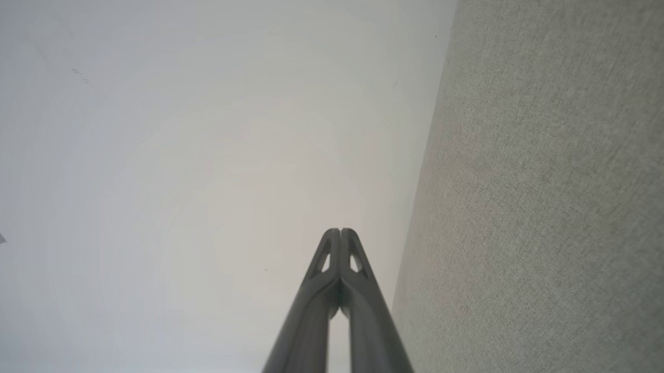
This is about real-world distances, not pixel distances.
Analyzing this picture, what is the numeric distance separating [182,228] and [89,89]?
0.999 feet

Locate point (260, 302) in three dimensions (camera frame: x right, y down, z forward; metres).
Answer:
(-0.184, 0.300, 0.709)

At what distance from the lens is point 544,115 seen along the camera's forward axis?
156 mm

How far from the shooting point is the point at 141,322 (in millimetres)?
704

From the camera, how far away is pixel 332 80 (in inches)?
19.47

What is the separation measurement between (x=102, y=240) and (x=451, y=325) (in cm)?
69.8

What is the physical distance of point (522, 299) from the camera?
17.1 centimetres

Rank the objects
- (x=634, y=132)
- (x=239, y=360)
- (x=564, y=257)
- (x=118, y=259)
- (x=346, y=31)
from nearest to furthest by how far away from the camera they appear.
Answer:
(x=634, y=132)
(x=564, y=257)
(x=346, y=31)
(x=118, y=259)
(x=239, y=360)

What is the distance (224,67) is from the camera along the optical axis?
0.470 metres

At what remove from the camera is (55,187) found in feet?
1.744

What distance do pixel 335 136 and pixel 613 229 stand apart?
1.469ft

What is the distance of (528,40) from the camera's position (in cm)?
16.9

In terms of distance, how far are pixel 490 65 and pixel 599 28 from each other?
0.311ft

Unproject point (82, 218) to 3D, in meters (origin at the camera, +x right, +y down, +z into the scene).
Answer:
(-0.519, 0.066, 0.567)

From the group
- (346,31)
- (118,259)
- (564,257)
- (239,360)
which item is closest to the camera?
(564,257)

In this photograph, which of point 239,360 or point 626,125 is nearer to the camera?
point 626,125

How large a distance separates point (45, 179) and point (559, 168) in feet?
2.561

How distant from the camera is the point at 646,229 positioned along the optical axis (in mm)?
102

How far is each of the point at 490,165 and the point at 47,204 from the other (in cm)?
78.0

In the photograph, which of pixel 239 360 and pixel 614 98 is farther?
pixel 239 360

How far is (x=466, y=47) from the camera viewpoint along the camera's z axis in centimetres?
25.6

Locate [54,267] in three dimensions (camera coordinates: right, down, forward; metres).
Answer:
(-0.632, 0.185, 0.611)

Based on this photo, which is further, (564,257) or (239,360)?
(239,360)
